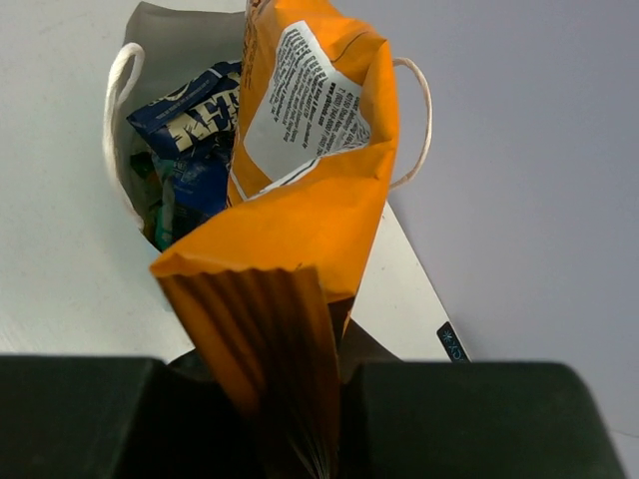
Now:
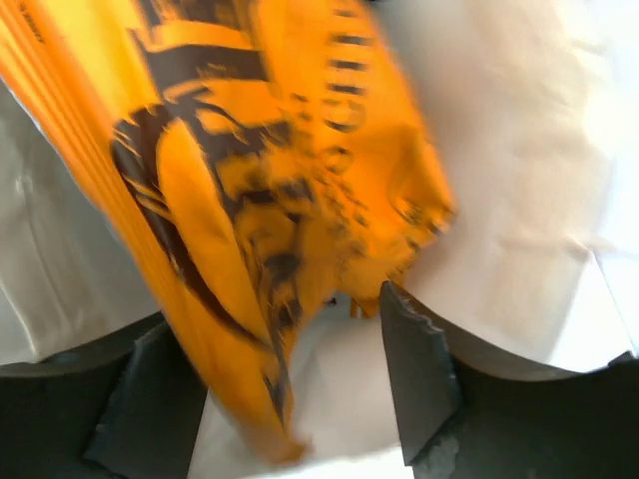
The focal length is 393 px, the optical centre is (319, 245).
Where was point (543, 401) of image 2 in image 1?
on the gripper
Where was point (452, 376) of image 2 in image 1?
on the gripper
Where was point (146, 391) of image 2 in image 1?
on the gripper
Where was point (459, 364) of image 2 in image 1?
on the gripper
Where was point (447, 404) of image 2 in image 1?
on the gripper
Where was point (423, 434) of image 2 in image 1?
on the gripper
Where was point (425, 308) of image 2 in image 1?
on the gripper
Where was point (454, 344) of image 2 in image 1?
on the gripper
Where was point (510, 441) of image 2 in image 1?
on the gripper
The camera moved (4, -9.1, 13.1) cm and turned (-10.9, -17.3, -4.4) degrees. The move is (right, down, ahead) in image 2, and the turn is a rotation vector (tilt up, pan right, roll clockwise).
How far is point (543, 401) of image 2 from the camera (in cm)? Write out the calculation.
Same point in image 1: it moves with the camera, so can't triangulate
Depth by eye ≈ 4.7 cm
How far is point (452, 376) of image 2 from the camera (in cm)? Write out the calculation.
Same point in image 1: it moves with the camera, so can't triangulate
Depth by eye ≈ 7.3 cm
